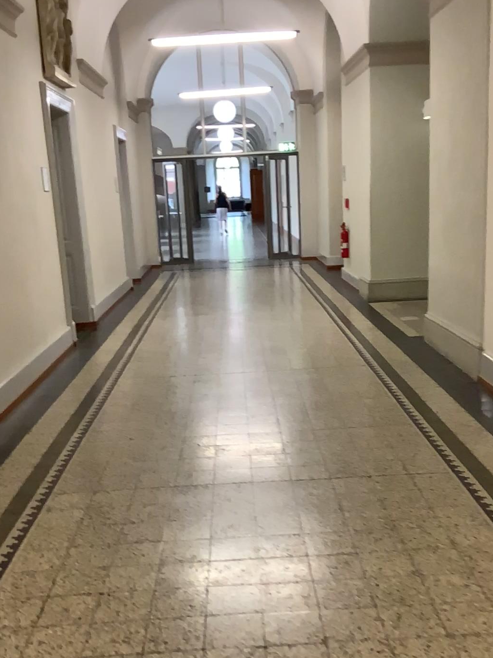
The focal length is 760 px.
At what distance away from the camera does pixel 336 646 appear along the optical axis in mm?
2427

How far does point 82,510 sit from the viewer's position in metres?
3.60

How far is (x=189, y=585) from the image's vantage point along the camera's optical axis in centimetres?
286

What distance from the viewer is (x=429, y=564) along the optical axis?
293 cm

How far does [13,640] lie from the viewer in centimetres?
255

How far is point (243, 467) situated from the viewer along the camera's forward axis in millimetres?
4071

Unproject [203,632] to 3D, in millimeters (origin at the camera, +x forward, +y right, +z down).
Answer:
(2543, -144, 1024)

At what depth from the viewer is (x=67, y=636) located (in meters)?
2.56

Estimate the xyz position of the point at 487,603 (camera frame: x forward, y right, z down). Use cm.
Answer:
(263, 84, 96)

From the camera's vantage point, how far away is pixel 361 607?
8.71 ft

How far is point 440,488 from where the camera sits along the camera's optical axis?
144 inches

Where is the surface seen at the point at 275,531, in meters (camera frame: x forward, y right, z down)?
(3.28, 0.13, 0.88)
